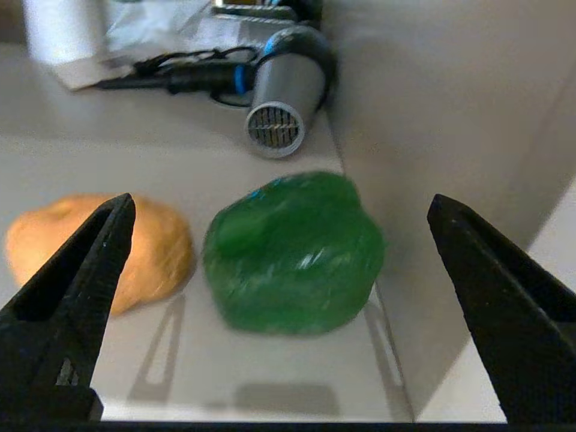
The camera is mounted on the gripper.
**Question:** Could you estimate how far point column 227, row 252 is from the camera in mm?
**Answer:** 176

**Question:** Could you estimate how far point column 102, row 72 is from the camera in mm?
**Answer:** 455

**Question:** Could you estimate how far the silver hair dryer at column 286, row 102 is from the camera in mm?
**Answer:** 318

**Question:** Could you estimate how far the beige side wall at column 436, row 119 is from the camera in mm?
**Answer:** 179

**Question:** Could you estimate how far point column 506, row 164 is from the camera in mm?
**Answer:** 132

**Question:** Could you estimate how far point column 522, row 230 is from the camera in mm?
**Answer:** 125

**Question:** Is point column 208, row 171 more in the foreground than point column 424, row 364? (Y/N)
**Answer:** N

